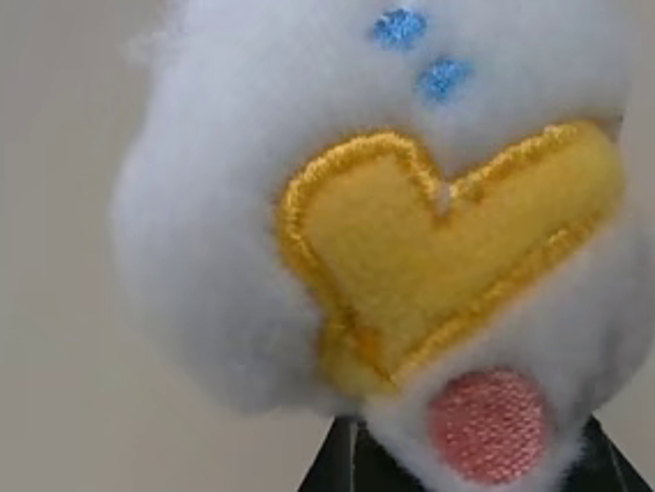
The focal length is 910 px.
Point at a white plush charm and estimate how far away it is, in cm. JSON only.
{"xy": [388, 181], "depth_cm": 7.2}
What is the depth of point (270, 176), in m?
0.07
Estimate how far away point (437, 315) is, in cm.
7.2
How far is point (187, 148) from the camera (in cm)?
7.4
